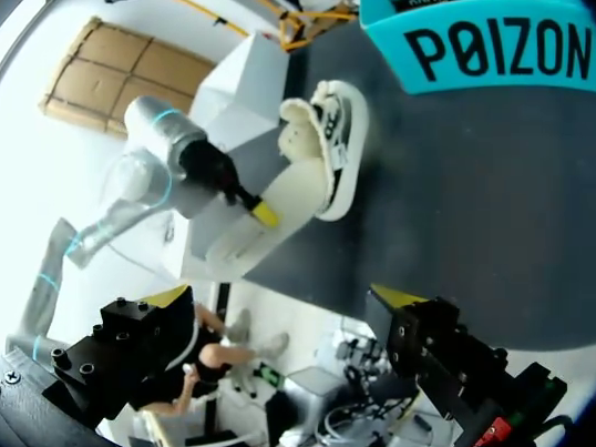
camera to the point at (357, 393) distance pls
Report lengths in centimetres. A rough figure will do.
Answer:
84 cm
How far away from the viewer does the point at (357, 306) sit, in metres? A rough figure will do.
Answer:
0.33 m
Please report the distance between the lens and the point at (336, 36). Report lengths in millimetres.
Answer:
470 mm
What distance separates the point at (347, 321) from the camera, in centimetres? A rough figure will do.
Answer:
99 cm
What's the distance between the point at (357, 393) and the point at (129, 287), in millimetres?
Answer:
1537 mm
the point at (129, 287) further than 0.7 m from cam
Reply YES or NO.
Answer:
YES
